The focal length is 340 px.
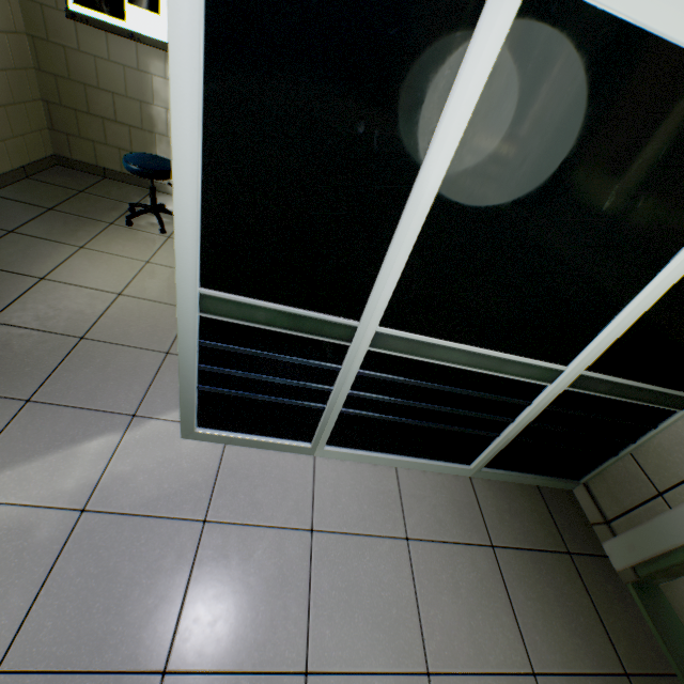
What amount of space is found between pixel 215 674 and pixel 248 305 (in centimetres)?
133

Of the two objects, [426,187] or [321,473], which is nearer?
[426,187]

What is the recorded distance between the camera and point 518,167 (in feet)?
3.34

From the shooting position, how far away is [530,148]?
99 cm

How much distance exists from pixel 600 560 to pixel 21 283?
4033 millimetres

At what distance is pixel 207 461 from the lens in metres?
1.77

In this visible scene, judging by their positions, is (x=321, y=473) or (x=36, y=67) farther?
(x=36, y=67)

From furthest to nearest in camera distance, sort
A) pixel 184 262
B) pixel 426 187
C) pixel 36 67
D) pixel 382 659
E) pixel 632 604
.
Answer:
pixel 36 67 > pixel 632 604 > pixel 382 659 > pixel 184 262 > pixel 426 187

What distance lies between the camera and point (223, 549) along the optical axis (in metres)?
1.50

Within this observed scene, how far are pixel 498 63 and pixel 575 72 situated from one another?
205 mm

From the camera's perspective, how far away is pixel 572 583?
183 cm

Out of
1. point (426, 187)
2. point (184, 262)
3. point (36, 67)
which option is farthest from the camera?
point (36, 67)

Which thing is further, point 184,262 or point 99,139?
point 99,139

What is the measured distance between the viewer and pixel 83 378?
1.92m

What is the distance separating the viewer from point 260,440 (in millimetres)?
1856

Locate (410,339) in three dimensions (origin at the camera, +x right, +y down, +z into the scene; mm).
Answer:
(289, -11, 1434)

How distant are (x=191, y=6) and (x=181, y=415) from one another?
1.52 m

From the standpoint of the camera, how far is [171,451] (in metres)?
1.76

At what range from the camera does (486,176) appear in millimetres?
1035

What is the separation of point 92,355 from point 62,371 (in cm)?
17

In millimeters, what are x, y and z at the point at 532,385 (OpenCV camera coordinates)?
(923, 209, 1655)

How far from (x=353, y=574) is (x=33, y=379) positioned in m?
1.93

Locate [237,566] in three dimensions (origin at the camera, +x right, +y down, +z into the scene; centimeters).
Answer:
(-45, 97, 147)
